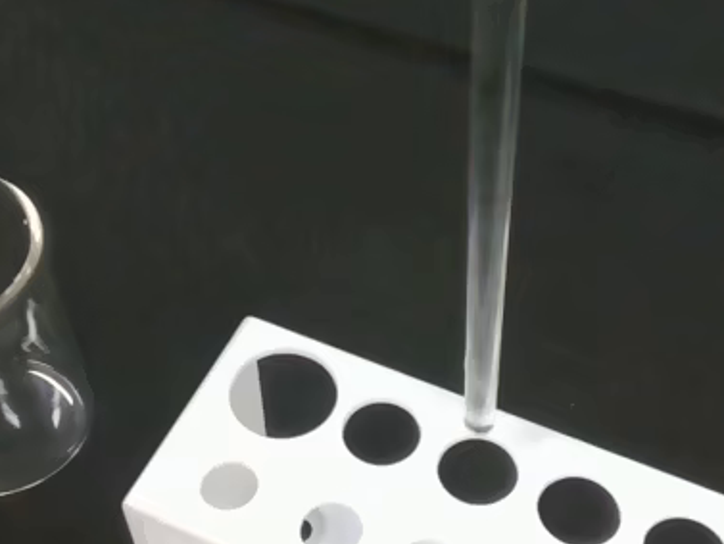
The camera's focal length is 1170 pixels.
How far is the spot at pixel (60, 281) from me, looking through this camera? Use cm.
47.7

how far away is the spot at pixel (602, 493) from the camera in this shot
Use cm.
32.3

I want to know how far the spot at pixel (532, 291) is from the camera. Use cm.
47.7

